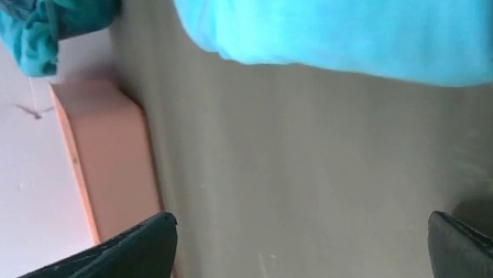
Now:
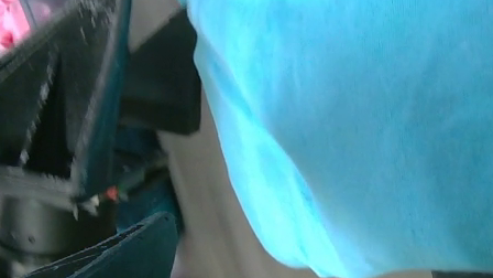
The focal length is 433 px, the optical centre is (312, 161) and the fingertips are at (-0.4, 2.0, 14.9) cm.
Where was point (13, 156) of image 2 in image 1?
out of view
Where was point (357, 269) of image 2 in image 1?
[249, 51]
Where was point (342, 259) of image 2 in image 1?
[240, 40]
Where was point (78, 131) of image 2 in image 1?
out of view
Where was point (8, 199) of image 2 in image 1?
out of view
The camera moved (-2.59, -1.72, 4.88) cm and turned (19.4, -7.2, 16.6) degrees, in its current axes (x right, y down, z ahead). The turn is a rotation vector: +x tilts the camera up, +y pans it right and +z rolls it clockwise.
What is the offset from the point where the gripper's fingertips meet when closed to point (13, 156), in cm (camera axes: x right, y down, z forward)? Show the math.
Match in image 1: out of view, so can't triangulate
Estimated depth ≈ 17.0 cm
Right of the camera ≈ -11.9 cm
Down from the camera ≈ -0.2 cm
From the fingertips = (right, down, depth) − fingertips = (-11.9, -0.2, 17.0) − (-0.4, 2.0, 14.9) = (-11.5, -2.2, 2.1) cm
Between the fingers? no
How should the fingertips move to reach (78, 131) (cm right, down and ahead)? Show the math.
Match in image 1: out of view, so can't triangulate
Estimated depth ≈ 16.8 cm
Right of the camera = (x − centre x) × depth / focal length = (78 − 312) × 16.8 / 433 = -9.1 cm
Down from the camera = (y − centre y) × depth / focal length = (131 − 161) × 16.8 / 433 = -1.2 cm
From the fingertips = (right, down, depth) − fingertips = (-9.1, -1.2, 16.8) − (-0.4, 2.0, 14.9) = (-8.7, -3.2, 1.9) cm
Between the fingers? no
